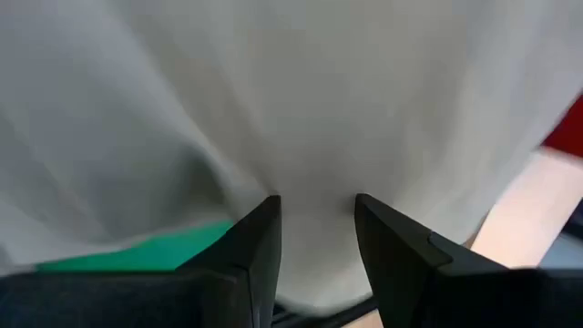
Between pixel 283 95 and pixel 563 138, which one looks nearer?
pixel 283 95

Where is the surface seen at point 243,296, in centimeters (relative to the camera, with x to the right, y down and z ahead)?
(-0.9, 2.5, 5.6)

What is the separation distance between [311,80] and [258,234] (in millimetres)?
64

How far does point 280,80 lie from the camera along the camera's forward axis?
108 mm

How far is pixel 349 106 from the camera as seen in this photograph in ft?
0.394

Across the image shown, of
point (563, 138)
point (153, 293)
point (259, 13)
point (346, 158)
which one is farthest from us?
point (563, 138)

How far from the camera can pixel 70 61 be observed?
0.281 ft

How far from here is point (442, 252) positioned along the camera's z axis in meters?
0.064

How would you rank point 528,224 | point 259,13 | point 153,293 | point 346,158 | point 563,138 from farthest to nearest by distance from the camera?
point 528,224 > point 563,138 > point 346,158 > point 259,13 > point 153,293

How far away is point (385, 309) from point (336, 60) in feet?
0.280

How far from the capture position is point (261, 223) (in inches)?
3.15

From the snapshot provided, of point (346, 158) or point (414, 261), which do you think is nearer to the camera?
point (414, 261)

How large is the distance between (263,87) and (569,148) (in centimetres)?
25.3

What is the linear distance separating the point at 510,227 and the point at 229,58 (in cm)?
63.5

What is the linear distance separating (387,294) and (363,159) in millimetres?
64

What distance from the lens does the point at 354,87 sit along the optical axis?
0.117 metres

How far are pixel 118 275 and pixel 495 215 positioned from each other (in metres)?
0.541

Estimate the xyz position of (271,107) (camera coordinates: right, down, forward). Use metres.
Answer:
(-0.007, -0.021, 0.111)

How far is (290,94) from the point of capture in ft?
0.365

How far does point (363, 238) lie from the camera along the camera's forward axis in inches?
3.94

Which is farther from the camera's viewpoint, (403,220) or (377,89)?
(377,89)

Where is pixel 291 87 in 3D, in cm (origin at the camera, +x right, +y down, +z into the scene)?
(0.0, -2.9, 11.0)

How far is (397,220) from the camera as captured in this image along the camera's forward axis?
8.2cm
